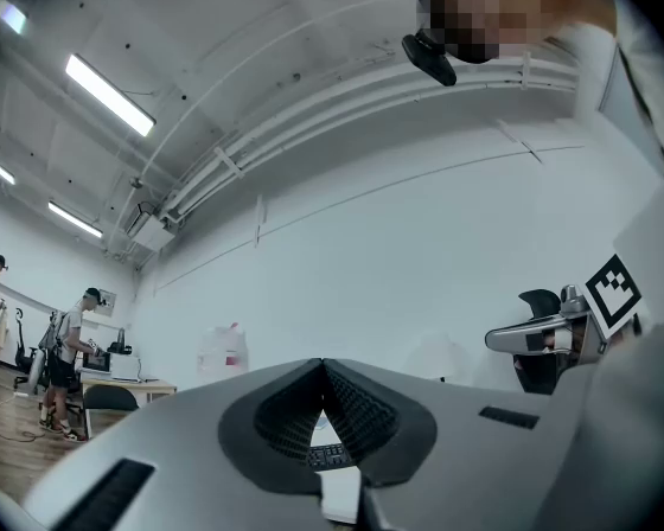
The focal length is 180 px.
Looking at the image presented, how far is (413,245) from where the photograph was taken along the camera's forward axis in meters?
1.004

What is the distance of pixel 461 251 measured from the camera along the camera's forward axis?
2.867 feet

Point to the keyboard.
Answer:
(330, 453)

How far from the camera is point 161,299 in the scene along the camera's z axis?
7.309ft

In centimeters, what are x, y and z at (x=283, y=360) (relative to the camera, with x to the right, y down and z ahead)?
(-30.5, 61.1, 103.5)

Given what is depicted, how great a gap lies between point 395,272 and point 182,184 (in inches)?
115.52

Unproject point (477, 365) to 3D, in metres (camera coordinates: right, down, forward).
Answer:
(0.688, 0.467, 0.641)

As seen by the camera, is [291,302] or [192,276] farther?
[192,276]

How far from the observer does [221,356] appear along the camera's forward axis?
3.267ft

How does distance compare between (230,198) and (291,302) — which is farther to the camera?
(230,198)

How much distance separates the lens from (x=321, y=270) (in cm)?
118.7

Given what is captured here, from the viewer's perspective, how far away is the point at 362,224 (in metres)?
1.206

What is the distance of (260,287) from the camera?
1.364 metres

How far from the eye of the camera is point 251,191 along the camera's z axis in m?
2.102

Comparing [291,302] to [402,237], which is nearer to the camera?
[402,237]

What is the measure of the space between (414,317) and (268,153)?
1.803 meters

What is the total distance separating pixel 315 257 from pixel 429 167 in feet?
3.600

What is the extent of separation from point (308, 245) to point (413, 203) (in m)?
0.794
